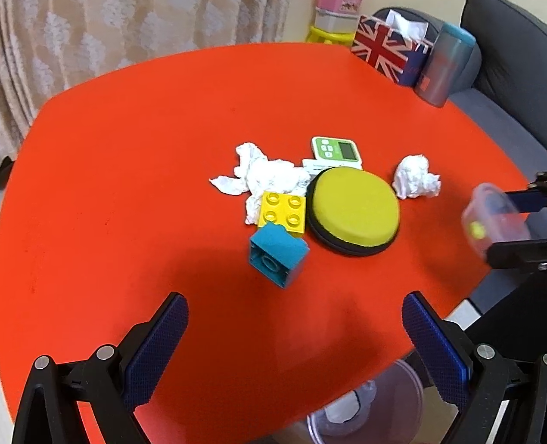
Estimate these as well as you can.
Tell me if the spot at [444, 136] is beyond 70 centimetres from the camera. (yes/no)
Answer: no
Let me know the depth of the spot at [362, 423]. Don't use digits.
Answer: forty-four centimetres
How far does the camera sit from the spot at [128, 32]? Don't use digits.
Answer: seventy-one centimetres
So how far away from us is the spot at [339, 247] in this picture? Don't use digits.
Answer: eighteen centimetres
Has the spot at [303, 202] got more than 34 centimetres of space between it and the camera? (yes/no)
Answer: no
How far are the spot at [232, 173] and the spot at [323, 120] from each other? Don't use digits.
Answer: fourteen centimetres
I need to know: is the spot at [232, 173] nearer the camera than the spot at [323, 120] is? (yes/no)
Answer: yes
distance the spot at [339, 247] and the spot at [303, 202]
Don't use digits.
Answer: four centimetres
